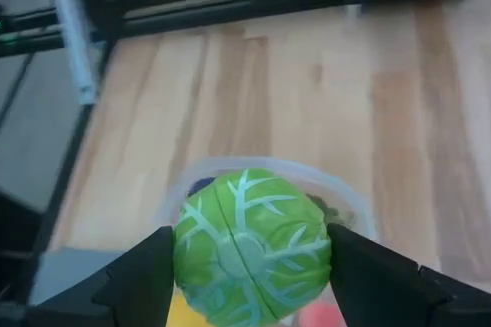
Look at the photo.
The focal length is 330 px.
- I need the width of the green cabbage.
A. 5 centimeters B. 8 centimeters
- A
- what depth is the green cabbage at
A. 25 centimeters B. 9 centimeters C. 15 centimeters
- B
